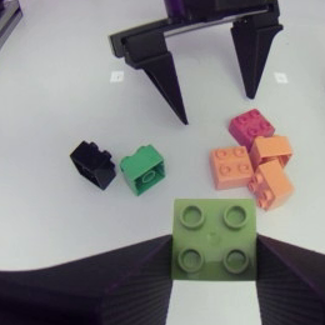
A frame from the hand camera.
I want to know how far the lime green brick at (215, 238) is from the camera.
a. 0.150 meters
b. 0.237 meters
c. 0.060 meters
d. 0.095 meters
d
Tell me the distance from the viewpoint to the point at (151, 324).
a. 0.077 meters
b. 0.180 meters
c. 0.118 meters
a
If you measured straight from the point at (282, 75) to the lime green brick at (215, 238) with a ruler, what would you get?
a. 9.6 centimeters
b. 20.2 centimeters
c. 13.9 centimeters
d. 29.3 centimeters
d
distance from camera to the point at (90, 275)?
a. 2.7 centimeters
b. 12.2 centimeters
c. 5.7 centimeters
c
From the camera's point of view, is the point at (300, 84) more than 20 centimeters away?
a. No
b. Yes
b
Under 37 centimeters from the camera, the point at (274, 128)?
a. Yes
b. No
a
